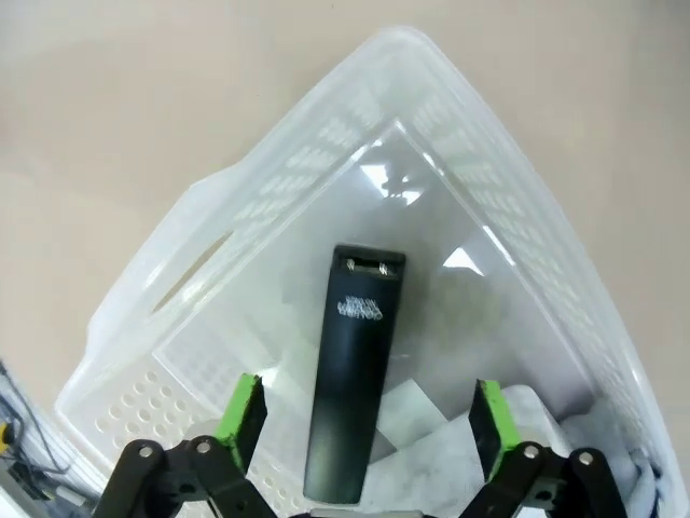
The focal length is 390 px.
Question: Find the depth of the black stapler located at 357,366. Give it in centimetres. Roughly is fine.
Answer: 17

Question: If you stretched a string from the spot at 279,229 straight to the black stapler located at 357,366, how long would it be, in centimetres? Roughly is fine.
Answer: 7

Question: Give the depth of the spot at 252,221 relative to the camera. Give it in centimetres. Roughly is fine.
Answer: 19

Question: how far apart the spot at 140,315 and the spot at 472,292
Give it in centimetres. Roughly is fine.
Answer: 19

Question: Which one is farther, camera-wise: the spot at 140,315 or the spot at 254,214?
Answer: spot at 140,315

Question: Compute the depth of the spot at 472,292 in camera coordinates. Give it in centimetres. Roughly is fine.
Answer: 17

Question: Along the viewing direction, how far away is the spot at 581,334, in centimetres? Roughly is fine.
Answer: 17

